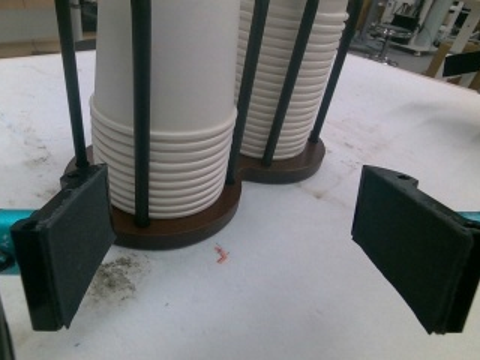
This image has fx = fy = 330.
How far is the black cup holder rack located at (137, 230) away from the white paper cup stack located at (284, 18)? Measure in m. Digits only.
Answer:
0.141
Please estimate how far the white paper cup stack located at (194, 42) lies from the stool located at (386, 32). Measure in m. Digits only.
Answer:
3.922
